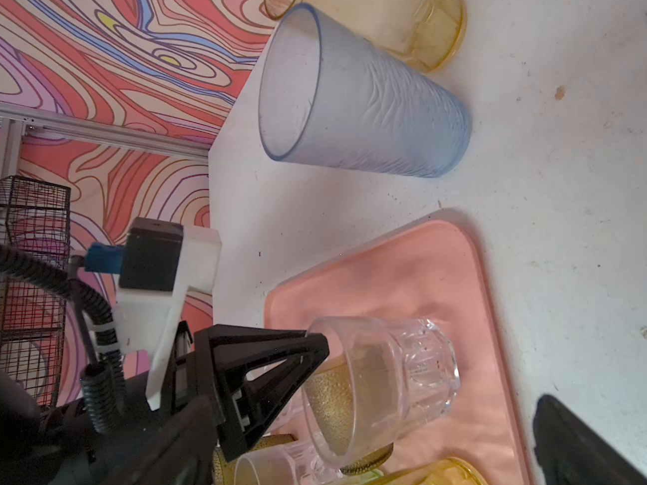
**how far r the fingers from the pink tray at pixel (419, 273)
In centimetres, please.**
19.8 cm

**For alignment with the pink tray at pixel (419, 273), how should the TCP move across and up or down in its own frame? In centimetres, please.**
right by 4.6 cm; down by 7.7 cm

